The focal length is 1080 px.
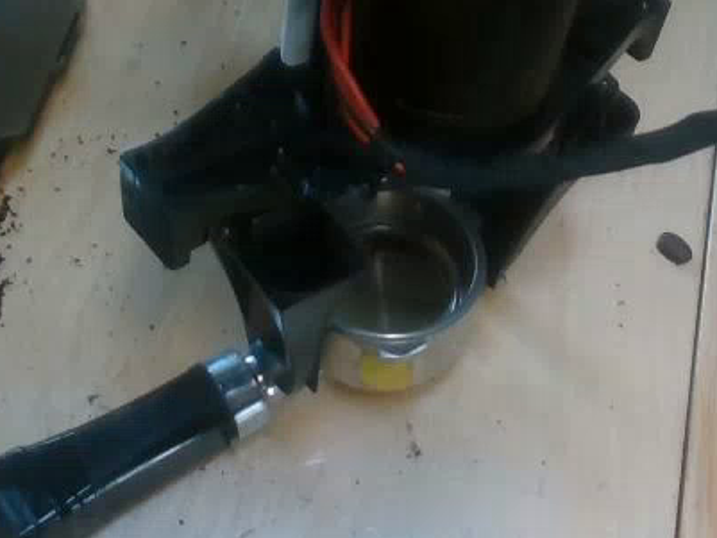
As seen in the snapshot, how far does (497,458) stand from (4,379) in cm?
15.6

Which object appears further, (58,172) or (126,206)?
(58,172)

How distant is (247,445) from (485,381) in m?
0.078

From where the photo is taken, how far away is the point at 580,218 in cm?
37.5

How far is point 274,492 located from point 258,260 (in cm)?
9.0

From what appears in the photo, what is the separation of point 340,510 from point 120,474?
0.215 ft

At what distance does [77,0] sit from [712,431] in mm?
265

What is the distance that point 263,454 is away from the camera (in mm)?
331

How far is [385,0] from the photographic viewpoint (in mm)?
234

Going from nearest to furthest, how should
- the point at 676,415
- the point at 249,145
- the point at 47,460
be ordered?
the point at 249,145
the point at 47,460
the point at 676,415

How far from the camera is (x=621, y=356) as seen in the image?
34.9 centimetres

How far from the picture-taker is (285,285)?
26.5 cm

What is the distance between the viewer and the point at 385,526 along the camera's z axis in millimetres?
320

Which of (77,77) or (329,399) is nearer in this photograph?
(329,399)

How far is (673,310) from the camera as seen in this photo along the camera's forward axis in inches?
14.07

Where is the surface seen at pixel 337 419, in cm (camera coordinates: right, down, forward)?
(-0.7, 4.7, 33.7)

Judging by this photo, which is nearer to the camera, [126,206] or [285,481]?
[126,206]

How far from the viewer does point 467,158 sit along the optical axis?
0.844 ft

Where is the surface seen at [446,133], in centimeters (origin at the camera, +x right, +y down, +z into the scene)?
(2.1, -3.2, 25.6)

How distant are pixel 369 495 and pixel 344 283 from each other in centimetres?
8.6

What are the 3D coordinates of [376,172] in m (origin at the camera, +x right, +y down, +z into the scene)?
(0.004, -0.022, 0.253)

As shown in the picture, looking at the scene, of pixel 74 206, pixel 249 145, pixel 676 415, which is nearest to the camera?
pixel 249 145

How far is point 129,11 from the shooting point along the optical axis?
0.419 metres
